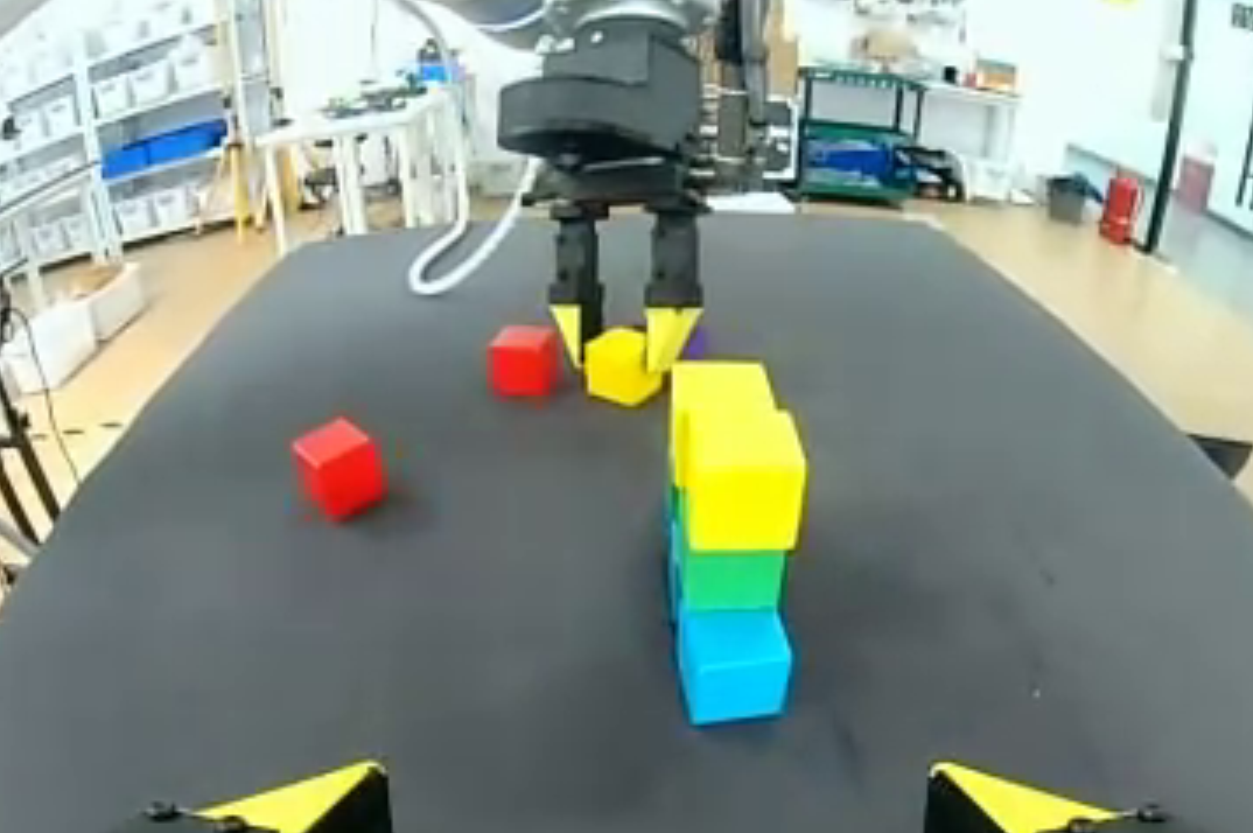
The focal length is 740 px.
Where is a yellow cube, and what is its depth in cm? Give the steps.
Location: (743, 470)
Opposite edges: (745, 411), (745, 551)
Apparent size = 551 - 411 = 140 px
Physical size ≈ 4.0 cm
Depth = focal length · physical size / apparent size = 740 · 4.0 / 140 = 21.1 cm
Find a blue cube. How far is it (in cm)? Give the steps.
Location: (736, 656)
Opposite edges: (680, 671), (791, 657)
Apparent size = √((791 - 680)² + (671 - 657)²) = 112 px
Physical size ≈ 3.4 cm
Depth = focal length · physical size / apparent size = 740 · 3.4 / 112 = 22.5 cm
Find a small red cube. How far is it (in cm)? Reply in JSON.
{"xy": [337, 463], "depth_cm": 30.1}
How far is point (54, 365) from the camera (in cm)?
209.8
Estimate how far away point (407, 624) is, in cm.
26.2
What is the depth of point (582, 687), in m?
0.243
